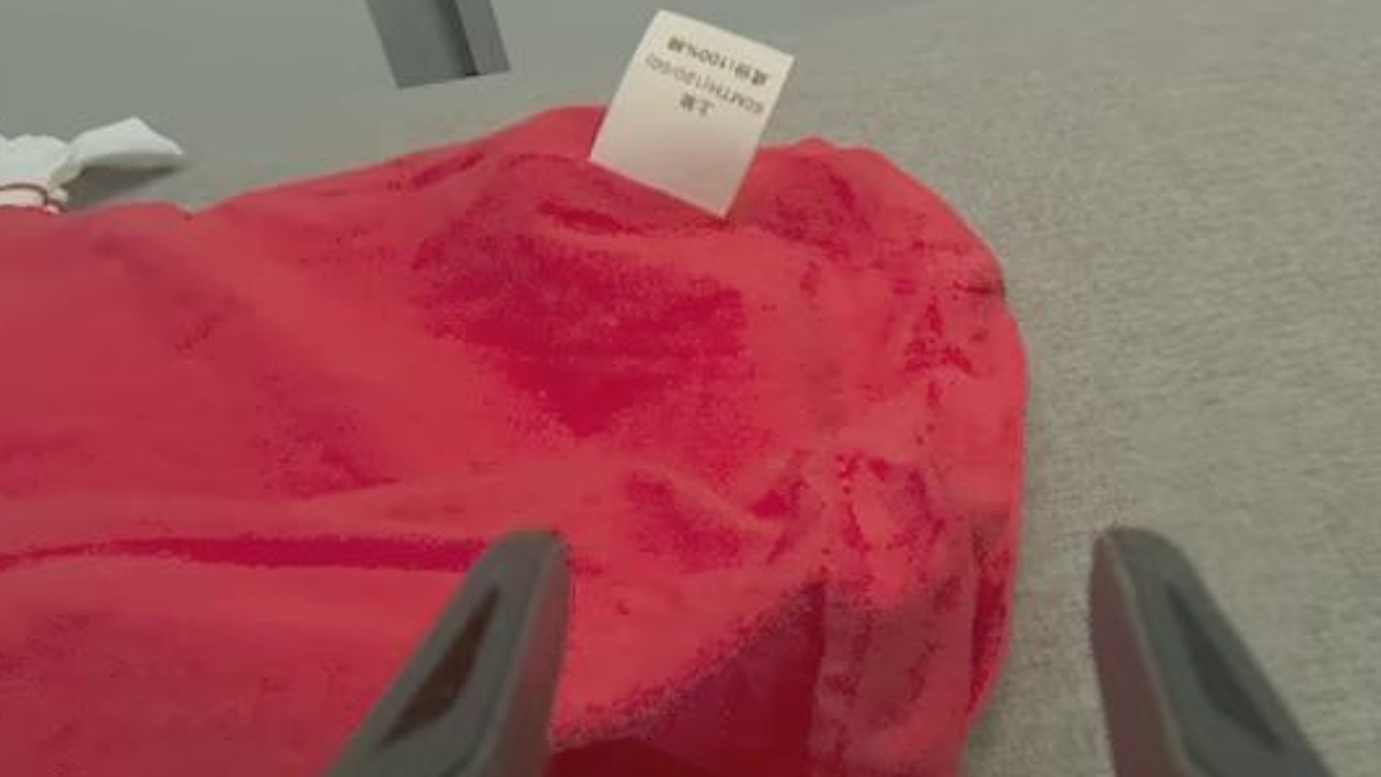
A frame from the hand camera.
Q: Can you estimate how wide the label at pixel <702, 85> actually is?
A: That'd be about 25 millimetres.
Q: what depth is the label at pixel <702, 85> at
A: Looks like 218 millimetres.
